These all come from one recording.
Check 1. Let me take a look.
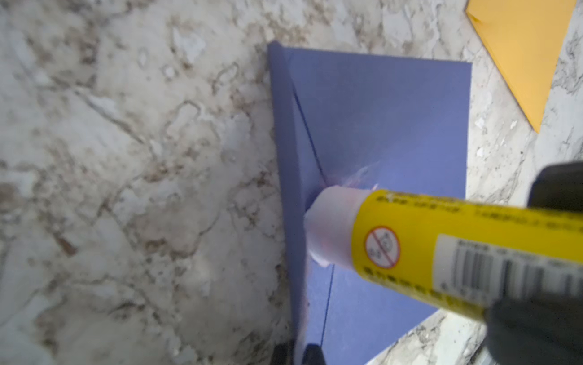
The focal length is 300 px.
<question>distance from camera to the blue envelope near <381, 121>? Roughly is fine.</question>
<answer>Approximately 11 centimeters.</answer>
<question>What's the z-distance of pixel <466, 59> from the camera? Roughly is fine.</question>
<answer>Approximately 14 centimeters.</answer>
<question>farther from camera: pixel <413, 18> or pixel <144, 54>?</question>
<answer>Pixel <413, 18>.</answer>
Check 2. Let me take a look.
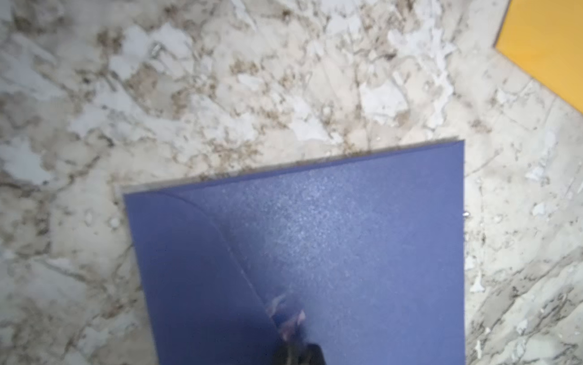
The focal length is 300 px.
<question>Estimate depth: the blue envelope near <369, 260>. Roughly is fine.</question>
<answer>Approximately 10 centimeters.</answer>
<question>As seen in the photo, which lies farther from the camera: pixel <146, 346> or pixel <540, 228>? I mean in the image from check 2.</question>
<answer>Pixel <540, 228>.</answer>
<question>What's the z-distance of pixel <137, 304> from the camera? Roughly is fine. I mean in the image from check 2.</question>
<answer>Approximately 8 centimeters.</answer>
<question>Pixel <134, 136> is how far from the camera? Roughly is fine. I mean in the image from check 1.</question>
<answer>Approximately 7 centimeters.</answer>
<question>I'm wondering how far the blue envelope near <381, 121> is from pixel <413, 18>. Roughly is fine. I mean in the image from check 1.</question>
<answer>Approximately 4 centimeters.</answer>
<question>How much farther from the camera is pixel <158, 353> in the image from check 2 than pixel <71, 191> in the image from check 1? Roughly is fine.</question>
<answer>2 centimeters.</answer>
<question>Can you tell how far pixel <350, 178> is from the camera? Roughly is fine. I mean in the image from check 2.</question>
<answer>Approximately 9 centimeters.</answer>
